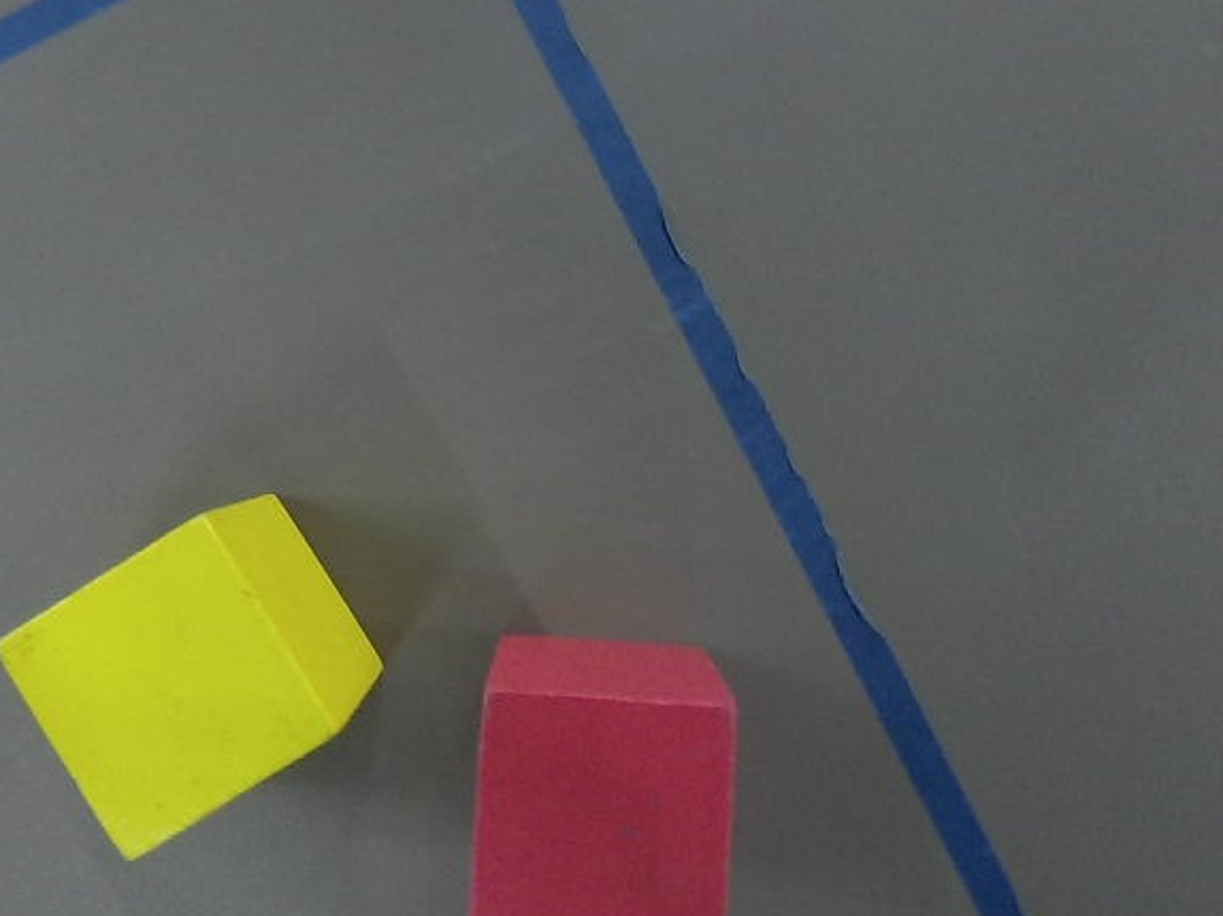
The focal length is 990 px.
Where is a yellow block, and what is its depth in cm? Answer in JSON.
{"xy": [207, 661], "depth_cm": 19.2}
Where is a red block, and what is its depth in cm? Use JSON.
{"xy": [610, 735], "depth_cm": 18.8}
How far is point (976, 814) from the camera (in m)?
0.240
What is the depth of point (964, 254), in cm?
24.0
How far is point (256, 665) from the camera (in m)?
0.192
